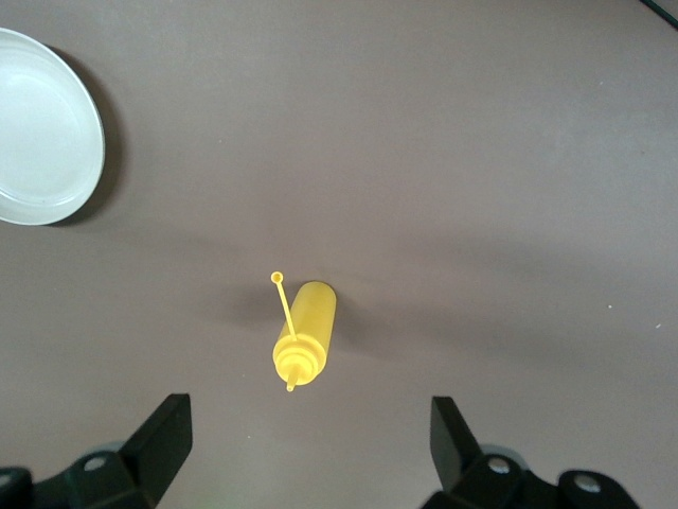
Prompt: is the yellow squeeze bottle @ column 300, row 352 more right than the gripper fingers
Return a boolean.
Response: False

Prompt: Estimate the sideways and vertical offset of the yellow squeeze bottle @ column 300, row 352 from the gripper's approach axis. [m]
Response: In the end effector's frame, pointing the fingers straight at the yellow squeeze bottle @ column 300, row 352 calls for a shift of 0.023 metres to the left and 0.043 metres down.

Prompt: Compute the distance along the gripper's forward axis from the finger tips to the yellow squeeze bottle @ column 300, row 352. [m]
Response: The forward distance from the fingertips along the tool axis to the yellow squeeze bottle @ column 300, row 352 is 0.182 metres.

